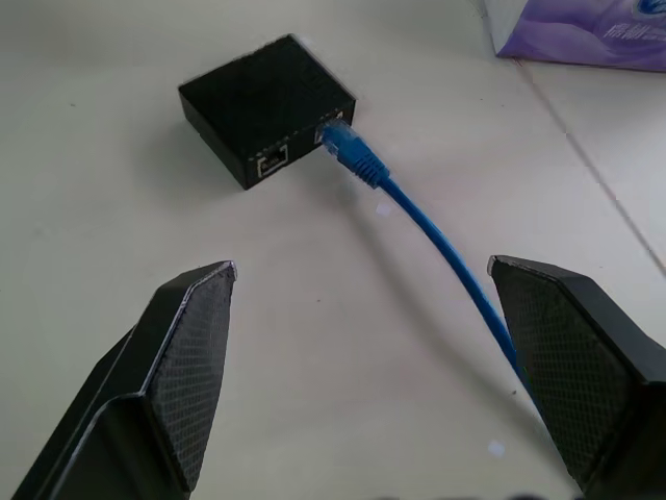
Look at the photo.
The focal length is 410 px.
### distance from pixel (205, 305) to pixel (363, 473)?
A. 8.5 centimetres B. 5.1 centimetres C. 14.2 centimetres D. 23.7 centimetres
A.

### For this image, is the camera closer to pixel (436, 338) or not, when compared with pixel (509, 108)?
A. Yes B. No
A.

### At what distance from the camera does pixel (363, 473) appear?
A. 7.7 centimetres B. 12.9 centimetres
B.

